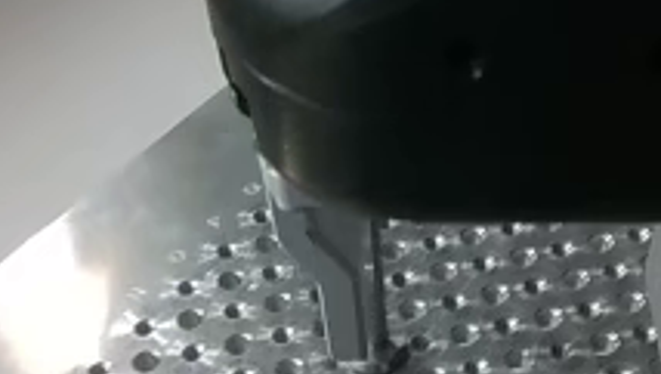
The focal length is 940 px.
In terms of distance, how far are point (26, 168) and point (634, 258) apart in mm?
235

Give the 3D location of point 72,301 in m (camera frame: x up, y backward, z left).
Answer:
(-0.038, -0.321, 0.085)

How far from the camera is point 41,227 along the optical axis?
14.17 inches

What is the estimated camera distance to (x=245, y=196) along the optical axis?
1.152ft

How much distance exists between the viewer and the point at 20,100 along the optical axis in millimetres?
421

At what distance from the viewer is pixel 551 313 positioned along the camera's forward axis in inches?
11.71

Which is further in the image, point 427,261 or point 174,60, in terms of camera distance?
point 174,60

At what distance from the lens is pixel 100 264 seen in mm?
332

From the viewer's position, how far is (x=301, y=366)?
11.47 inches

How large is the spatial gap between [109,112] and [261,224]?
0.329 ft

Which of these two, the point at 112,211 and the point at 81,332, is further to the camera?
the point at 112,211

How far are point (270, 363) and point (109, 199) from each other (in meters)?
0.10

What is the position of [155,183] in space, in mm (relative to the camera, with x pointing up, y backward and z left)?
(1, -360, 64)

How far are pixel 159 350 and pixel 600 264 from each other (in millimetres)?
148

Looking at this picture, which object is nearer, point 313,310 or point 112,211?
point 313,310

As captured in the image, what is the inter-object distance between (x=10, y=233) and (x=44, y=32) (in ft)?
0.43

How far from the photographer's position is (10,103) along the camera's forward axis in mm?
421

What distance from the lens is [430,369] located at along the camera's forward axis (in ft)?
0.94

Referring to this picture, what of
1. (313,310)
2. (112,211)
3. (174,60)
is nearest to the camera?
(313,310)

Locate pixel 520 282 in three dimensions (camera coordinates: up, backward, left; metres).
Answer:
(-0.032, -0.308, -0.063)

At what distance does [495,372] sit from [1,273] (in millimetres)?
171

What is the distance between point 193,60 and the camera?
16.71 inches

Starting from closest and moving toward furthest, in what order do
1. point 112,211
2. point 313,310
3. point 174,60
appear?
point 313,310 < point 112,211 < point 174,60
